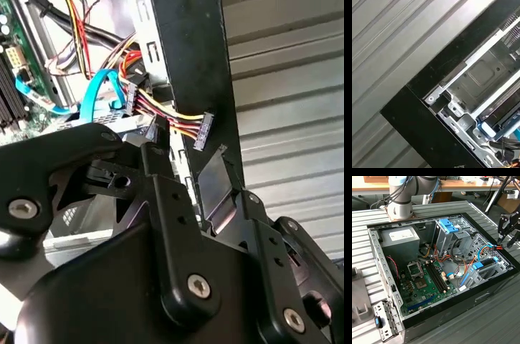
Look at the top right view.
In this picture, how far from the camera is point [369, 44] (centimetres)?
38.3 centimetres

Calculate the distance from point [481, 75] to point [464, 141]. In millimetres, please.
185 millimetres

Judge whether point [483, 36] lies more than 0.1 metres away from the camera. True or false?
true

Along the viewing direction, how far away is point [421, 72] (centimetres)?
18.9 centimetres

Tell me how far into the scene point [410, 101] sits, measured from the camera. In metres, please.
0.190 metres

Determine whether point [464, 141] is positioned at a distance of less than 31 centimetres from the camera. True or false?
true

